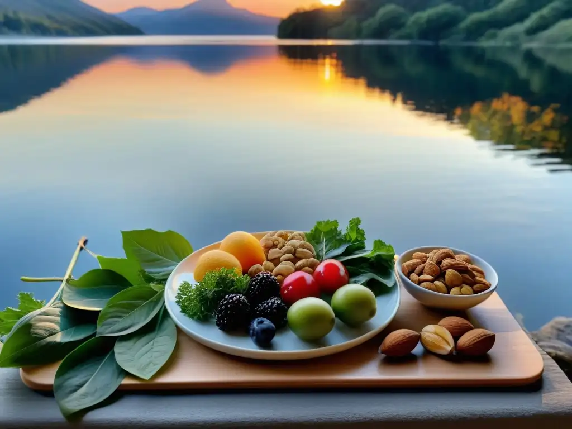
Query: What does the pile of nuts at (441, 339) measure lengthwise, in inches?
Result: 4 in
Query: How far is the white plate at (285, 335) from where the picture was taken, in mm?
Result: 706 mm
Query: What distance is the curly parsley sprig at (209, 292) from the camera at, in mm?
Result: 732 mm
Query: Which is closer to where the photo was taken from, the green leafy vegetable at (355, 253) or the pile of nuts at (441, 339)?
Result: The pile of nuts
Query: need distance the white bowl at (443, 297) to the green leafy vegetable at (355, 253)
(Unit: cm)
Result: 13 cm
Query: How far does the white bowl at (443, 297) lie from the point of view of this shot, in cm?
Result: 74 cm
